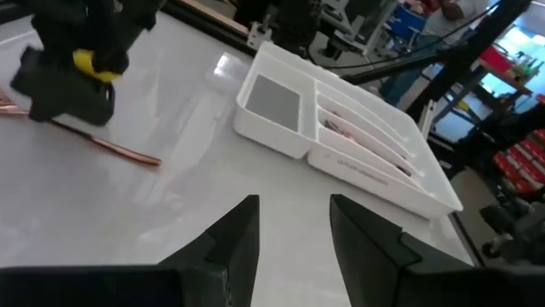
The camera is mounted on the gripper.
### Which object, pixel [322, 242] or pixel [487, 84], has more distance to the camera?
Pixel [487, 84]

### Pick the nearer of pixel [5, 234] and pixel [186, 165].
Pixel [5, 234]

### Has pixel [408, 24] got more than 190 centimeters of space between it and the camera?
Yes

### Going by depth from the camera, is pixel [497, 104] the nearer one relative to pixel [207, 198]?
No

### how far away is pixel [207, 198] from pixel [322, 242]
14.3 centimeters

